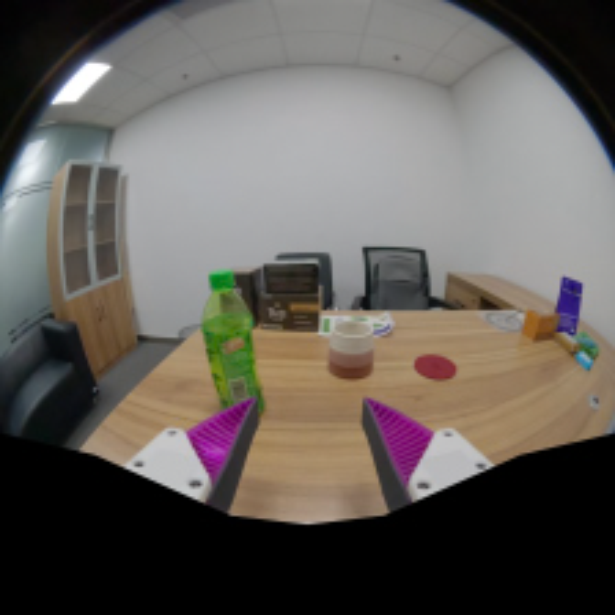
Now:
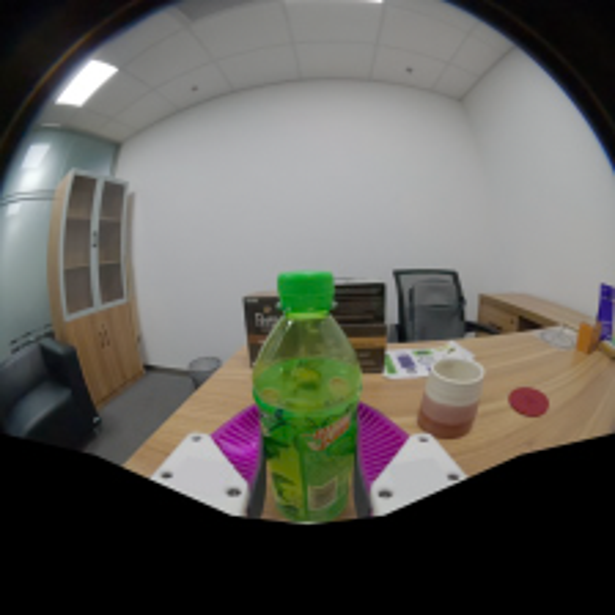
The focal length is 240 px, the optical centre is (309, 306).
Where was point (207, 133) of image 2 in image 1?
[196, 117]
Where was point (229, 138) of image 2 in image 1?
[216, 122]
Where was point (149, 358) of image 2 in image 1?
[142, 329]
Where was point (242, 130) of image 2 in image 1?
[229, 114]
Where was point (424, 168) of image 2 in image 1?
[402, 152]
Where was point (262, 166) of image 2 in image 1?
[246, 148]
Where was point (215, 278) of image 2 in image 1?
[202, 252]
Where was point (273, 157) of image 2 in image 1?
[257, 140]
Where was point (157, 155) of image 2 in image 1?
[149, 138]
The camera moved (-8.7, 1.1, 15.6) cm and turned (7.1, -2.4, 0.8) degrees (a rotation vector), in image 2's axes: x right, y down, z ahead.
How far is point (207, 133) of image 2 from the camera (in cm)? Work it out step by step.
Same point in image 1: (196, 117)
Lens distortion: too large to triangulate
Depth by eye ≈ 150.4 cm
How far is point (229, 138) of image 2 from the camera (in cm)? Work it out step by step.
Same point in image 1: (216, 122)
Lens distortion: too large to triangulate
Depth by eye ≈ 150.3 cm
